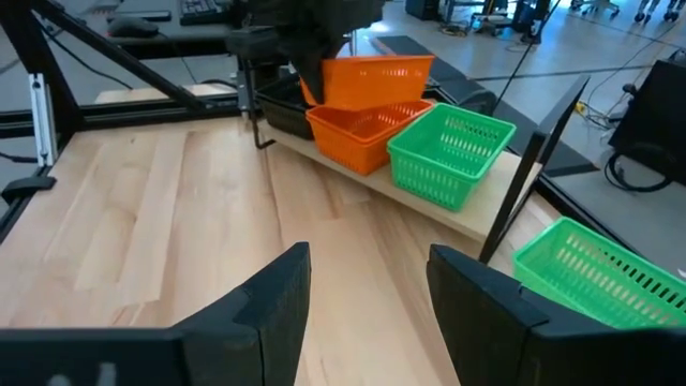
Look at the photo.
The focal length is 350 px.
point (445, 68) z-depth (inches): 135.1
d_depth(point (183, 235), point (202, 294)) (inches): 2.6
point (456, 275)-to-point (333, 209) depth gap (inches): 15.8
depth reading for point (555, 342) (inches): 2.1
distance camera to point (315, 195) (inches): 20.0
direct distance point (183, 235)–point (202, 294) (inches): 4.0
